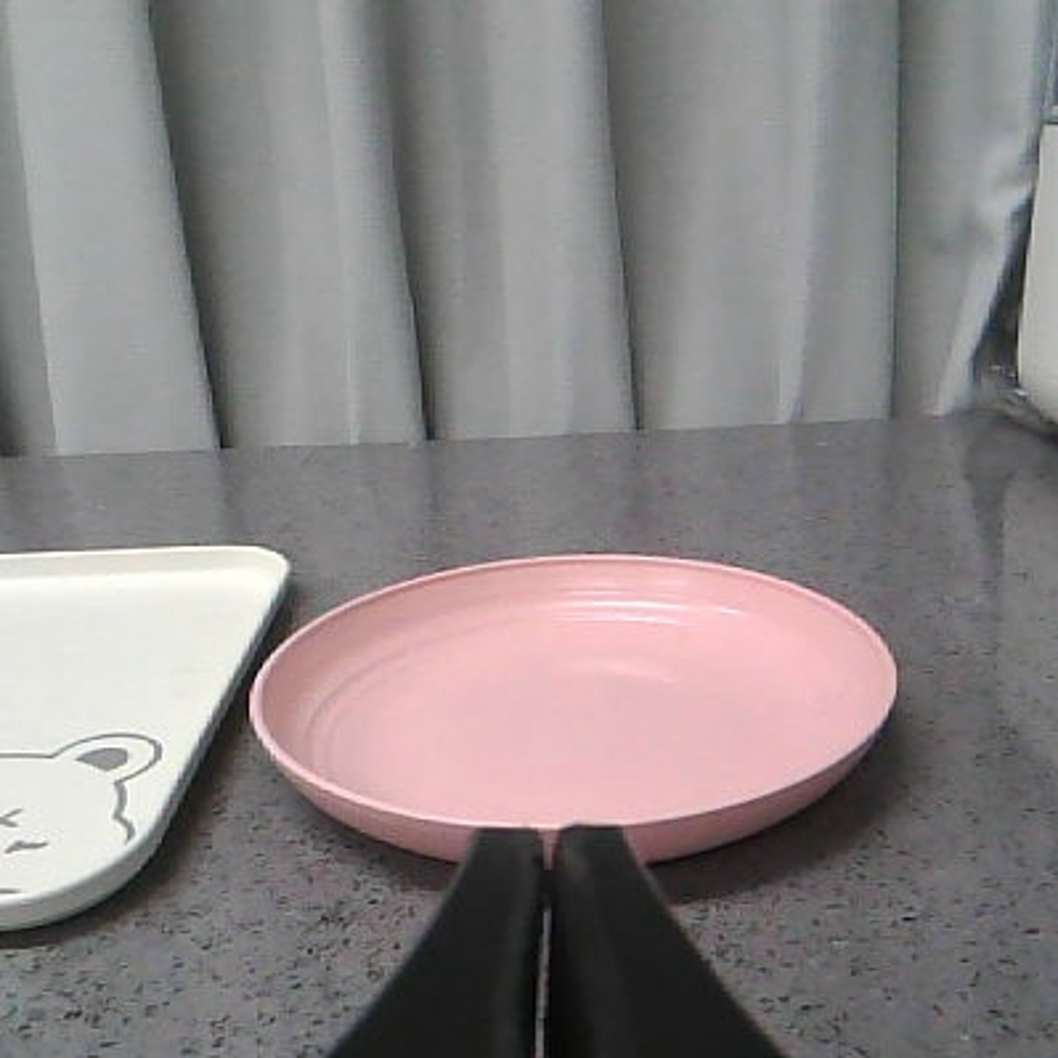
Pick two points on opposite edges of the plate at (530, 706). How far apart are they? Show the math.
True size ≈ 18.7 cm
Edges: (250, 703), (886, 711)
Size in pixels = √((886 - 250)² + (711 - 703)²) = 636 px
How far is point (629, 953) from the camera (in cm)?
9.2
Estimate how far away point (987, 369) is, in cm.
78.7
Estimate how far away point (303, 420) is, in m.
0.815
